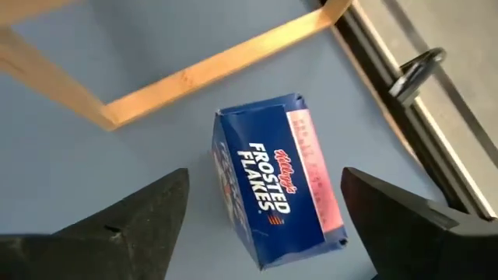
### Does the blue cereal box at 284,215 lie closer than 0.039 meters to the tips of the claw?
Yes.

